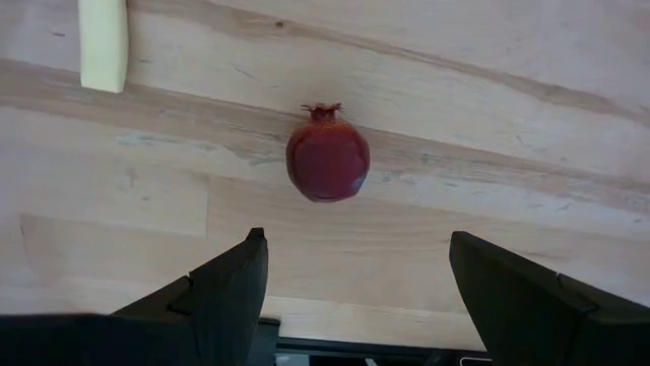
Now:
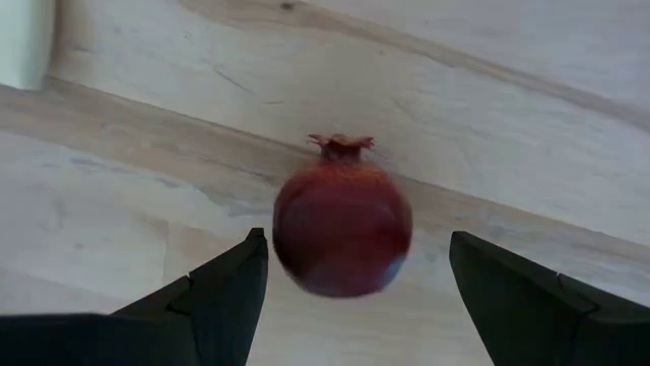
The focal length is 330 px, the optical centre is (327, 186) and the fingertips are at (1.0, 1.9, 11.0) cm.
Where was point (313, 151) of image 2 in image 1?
[304, 116]
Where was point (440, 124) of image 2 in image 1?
[381, 91]
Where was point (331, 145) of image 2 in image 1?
[317, 110]
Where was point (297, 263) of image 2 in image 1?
[303, 184]
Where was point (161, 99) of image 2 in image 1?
[200, 90]
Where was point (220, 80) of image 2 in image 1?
[239, 74]
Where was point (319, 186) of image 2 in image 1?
[313, 134]
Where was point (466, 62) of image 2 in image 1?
[394, 51]
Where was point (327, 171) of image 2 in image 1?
[316, 126]
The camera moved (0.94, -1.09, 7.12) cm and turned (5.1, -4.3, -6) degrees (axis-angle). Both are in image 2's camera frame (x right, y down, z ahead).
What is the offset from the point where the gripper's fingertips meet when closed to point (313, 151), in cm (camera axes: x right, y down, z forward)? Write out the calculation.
Match in image 1: (304, 116)
Lens distortion: small
With the camera's turn undone = (304, 116) rotated by (-5.1, 4.3, 6) degrees = (335, 146)
Disparity in x = 335 - 313 = 22 px
Pixels from centre = 335 - 327 = 8 px
Depth = (focal length * move right - pixels from centre * move ahead) / disparity = (330 * 0.94 - 8 * 7.12) / 22 = (310.2 - 56.96) / 22 = 253.24 / 22 = 11.5 cm
Right of the camera = (x - centre x) * depth / focal length = (313 - 327) * 11.5 / 330 = -0.5 cm
Down from the camera = (y - centre y) * depth / focal length = (151 - 186) * 11.5 / 330 = -1.2 cm
Offset = (right, down, depth) - fingertips = (-0.5, -1.2, 11.5) - (1.0, 1.9, 11.0) = (-1.5, -3.1, 0.5) cm
Is that point where the fingertips would close? no
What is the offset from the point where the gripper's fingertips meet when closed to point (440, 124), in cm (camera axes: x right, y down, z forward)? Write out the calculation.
Match in image 1: (381, 91)
Lens distortion: small
With the camera's turn undone = (381, 91) rotated by (-5.1, 4.3, 6) degrees = (414, 128)
Disparity in x = 414 - 440 = -26 px
Pixels from centre = 414 - 327 = 87 px
Depth = (focal length * move right - pixels from centre * move ahead) / disparity = (330 * 0.94 - 87 * 7.12) / (-26) = (310.2 - 619.44) / (-26) = -309.24 / (-26) = 11.9 cm
Right of the camera = (x - centre x) * depth / focal length = (440 - 327) * 11.9 / 330 = 4.1 cm
Down from the camera = (y - centre y) * depth / focal length = (124 - 186) * 11.9 / 330 = -2.2 cm
Offset = (right, down, depth) - fingertips = (4.1, -2.2, 11.9) - (1.0, 1.9, 11.0) = (3.1, -4.1, 0.9) cm
Is that point where the fingertips would close? no
